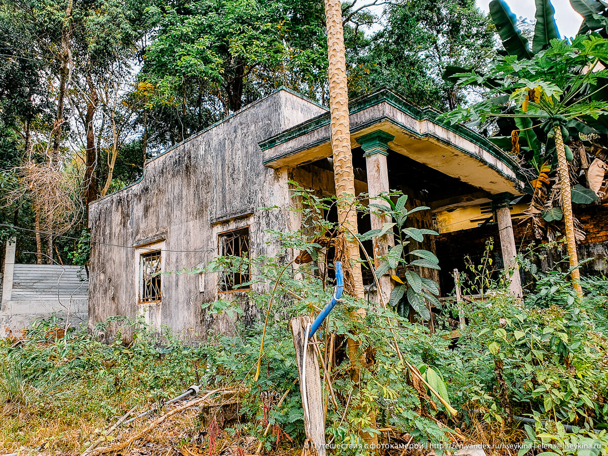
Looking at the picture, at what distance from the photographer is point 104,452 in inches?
131

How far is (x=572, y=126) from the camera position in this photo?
762cm

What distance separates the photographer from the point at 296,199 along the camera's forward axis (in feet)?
21.4

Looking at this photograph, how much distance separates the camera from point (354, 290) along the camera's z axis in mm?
2938

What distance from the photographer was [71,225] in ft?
36.2

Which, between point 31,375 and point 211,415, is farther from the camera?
point 31,375

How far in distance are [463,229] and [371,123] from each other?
6.21 m

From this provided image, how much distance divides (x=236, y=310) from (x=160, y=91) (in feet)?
36.4

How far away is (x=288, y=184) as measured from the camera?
6559 millimetres

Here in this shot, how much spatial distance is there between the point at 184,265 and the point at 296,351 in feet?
19.8

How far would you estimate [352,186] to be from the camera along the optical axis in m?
3.15

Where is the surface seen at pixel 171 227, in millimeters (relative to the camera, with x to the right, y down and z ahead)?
(-2831, -16, 8688)

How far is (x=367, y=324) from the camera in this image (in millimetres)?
2783

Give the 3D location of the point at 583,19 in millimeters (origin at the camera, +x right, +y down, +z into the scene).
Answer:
(4825, -3600, 7047)

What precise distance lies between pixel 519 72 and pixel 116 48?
14371mm

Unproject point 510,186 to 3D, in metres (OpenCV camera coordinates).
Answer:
(3.89, -0.78, 7.68)

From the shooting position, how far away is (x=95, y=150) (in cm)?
1636

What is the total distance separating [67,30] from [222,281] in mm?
12533

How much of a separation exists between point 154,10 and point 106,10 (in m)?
2.62

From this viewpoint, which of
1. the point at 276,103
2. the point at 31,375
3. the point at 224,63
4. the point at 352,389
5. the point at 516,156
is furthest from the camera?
the point at 224,63

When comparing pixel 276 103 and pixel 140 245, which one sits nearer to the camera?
pixel 276 103

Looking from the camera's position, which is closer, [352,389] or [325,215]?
[352,389]

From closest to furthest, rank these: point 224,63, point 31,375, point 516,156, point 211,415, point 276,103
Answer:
point 211,415 < point 31,375 < point 276,103 < point 516,156 < point 224,63
